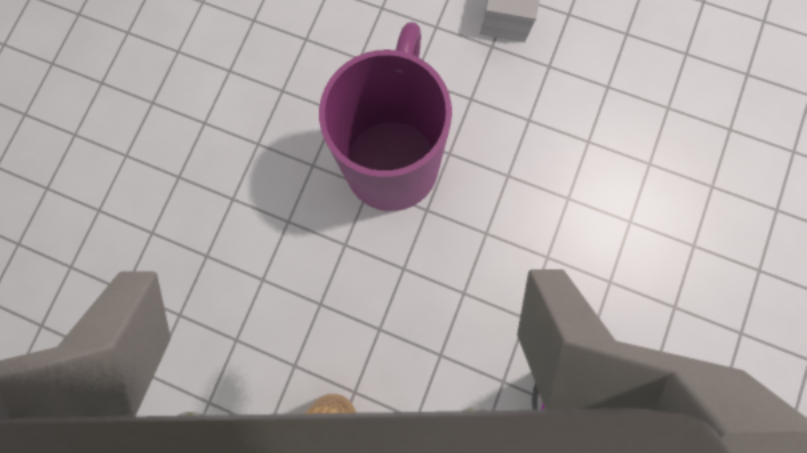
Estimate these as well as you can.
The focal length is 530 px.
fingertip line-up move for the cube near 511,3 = 105 millimetres right, 28 millimetres up.
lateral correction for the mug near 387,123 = 22 millimetres right.
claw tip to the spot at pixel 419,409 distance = 250 millimetres.
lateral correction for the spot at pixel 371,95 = 10 millimetres right.
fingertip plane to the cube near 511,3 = 273 millimetres.
